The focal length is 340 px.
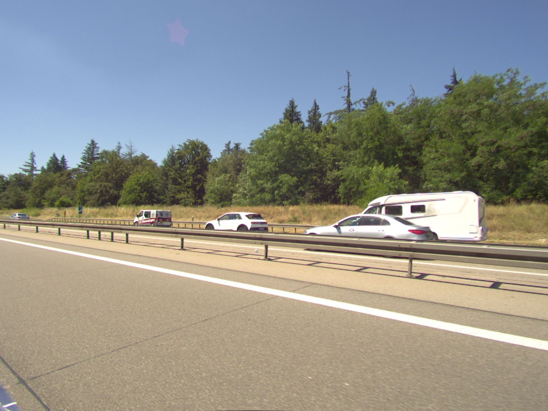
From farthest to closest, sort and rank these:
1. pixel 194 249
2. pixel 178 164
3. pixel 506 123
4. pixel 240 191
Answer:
pixel 178 164, pixel 240 191, pixel 506 123, pixel 194 249

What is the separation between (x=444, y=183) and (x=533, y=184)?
6.56 meters

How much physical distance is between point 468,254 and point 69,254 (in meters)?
11.6

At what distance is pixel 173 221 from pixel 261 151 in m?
25.3

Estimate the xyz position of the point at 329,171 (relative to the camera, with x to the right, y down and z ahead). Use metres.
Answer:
(7.11, -4.31, 44.60)

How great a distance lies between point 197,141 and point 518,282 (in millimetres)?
74051

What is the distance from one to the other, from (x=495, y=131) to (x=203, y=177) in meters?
57.7

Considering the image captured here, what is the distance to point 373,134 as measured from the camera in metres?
39.5

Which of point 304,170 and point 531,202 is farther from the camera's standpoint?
point 304,170

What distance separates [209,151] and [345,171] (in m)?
44.2

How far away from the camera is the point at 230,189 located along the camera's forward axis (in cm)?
6744

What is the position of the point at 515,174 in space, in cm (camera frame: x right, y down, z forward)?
(2095, -266, 3112)

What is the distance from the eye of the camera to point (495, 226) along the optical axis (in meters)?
9.78

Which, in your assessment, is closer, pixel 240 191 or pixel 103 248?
pixel 103 248

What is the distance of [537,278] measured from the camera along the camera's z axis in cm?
789

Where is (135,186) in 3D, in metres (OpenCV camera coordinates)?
(-32.00, -4.18, 76.98)

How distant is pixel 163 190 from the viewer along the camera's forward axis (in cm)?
7431

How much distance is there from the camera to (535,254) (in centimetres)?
592

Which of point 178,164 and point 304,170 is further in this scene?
point 178,164

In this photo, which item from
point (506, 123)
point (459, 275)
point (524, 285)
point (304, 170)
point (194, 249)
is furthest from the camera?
point (304, 170)

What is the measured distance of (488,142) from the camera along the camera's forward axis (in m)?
30.1

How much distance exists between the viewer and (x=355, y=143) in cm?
4625

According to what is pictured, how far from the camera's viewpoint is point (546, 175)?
29.7 meters
